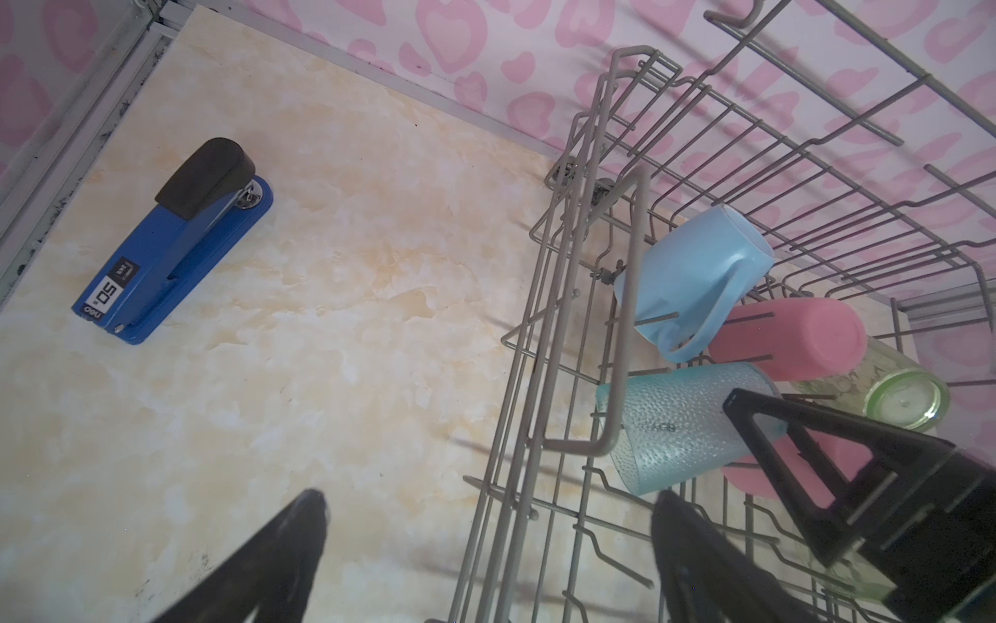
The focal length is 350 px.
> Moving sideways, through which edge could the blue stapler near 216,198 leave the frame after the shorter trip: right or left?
left
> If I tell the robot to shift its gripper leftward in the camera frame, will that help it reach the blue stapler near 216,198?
yes
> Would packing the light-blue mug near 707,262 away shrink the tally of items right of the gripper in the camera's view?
yes
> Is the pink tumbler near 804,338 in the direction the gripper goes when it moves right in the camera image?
yes
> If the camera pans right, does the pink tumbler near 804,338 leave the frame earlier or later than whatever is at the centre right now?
later
